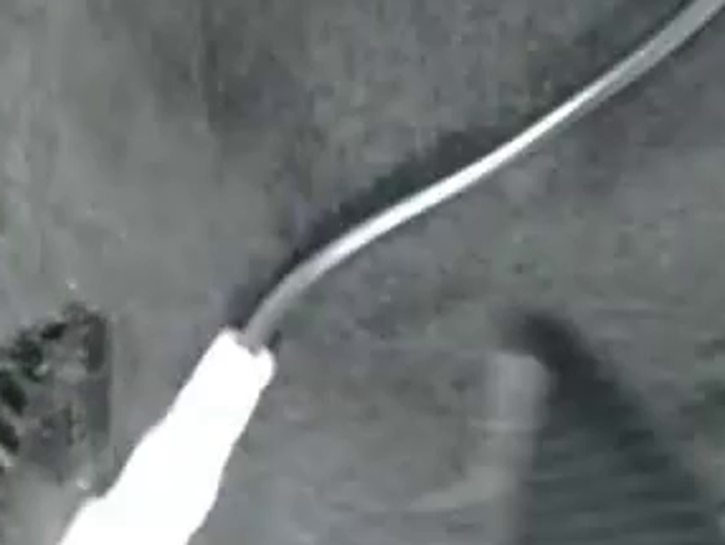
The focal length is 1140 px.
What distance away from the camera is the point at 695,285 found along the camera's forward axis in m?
0.14

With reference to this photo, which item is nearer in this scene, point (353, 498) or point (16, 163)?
point (16, 163)

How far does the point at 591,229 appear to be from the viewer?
0.460 ft

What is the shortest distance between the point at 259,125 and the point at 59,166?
0.03m

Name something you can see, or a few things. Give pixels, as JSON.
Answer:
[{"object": "cord", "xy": [614, 79]}, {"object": "loose plug", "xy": [148, 518]}]

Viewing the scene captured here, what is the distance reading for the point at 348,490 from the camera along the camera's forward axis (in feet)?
0.52

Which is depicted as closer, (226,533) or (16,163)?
(16,163)

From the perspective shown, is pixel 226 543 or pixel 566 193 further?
pixel 226 543

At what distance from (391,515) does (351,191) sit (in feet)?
0.16

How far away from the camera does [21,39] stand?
0.413ft

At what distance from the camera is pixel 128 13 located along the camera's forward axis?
0.12m

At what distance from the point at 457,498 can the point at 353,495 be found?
0.01 metres

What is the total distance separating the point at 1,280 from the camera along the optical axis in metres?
0.14

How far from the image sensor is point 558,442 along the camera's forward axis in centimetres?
10.8

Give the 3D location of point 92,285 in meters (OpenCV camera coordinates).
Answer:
(-0.034, 0.002, 0.141)

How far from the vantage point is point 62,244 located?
13.8cm

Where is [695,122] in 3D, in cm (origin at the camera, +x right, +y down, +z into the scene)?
(3.8, -1.7, 13.4)

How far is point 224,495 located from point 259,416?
14 mm
